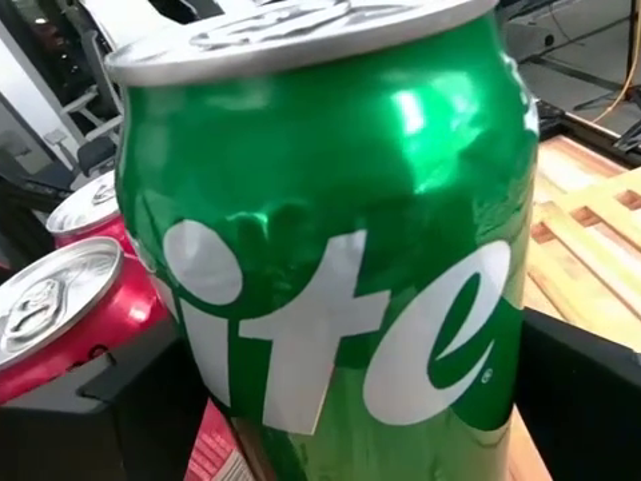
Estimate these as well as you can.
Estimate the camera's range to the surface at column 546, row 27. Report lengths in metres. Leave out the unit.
2.974
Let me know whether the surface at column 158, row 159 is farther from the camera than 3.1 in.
no
